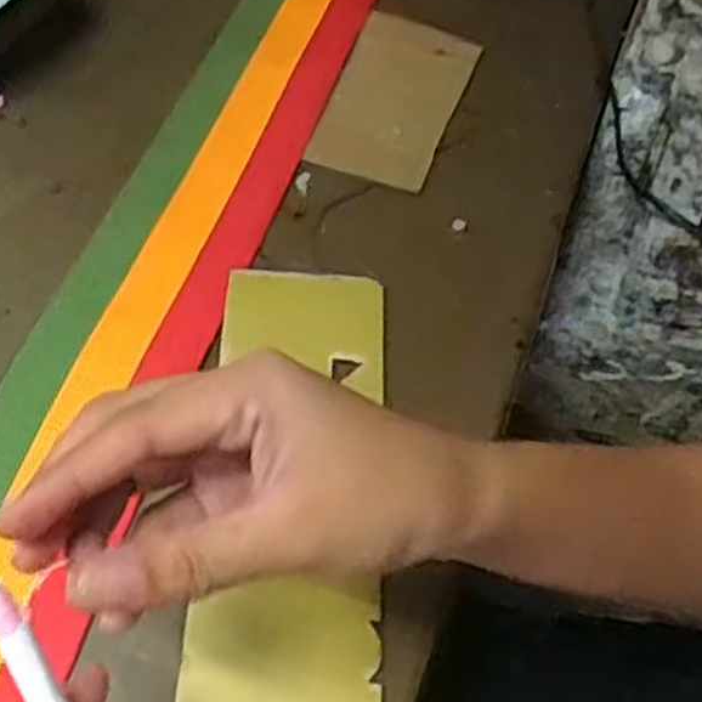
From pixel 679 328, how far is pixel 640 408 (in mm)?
97

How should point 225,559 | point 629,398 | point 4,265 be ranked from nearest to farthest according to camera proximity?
1. point 225,559
2. point 4,265
3. point 629,398

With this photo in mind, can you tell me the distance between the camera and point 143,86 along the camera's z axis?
563 mm

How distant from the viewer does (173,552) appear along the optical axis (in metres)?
0.25

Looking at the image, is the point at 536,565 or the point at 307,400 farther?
the point at 536,565

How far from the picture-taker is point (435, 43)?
22.64 inches

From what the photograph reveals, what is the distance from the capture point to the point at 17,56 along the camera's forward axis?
535 mm

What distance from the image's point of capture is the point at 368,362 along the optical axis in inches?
17.61

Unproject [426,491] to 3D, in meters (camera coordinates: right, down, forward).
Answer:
(0.022, 0.040, 0.275)

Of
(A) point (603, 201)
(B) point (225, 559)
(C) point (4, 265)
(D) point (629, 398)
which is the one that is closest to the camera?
(B) point (225, 559)

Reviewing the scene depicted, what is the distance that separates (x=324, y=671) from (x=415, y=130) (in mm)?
307

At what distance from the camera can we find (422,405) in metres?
0.45

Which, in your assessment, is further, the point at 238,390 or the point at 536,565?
the point at 536,565

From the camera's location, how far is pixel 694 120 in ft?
1.57

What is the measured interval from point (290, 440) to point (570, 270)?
1.292 ft

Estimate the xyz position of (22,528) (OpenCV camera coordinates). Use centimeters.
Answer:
(-8.4, 4.5, 24.1)

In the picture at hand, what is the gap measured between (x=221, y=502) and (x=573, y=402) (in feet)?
1.43

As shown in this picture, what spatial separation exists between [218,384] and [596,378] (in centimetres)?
43.9

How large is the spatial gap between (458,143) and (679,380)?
0.22 metres

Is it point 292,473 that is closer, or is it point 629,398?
point 292,473

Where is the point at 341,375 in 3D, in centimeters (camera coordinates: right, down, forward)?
(-0.4, 1.1, 44.2)

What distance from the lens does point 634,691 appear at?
475 millimetres

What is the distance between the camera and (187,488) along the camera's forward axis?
28.8 centimetres
